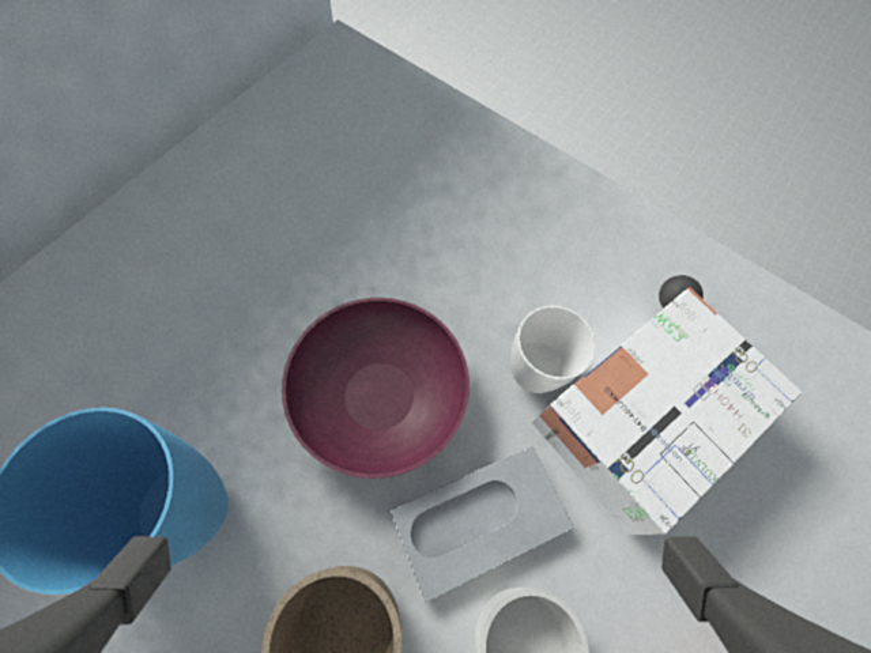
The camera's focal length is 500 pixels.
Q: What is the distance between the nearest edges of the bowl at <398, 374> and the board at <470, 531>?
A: 26 millimeters
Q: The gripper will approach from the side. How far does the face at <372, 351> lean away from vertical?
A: 63 deg
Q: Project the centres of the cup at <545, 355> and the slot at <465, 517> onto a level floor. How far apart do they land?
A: 151 millimeters
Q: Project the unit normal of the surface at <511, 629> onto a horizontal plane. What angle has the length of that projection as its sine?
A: 0 deg
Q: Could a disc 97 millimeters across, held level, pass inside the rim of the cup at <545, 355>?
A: no
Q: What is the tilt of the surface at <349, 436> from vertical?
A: 61 deg
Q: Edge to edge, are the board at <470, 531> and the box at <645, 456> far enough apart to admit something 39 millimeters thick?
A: no
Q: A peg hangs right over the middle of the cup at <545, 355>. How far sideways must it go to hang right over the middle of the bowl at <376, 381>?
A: 149 millimeters
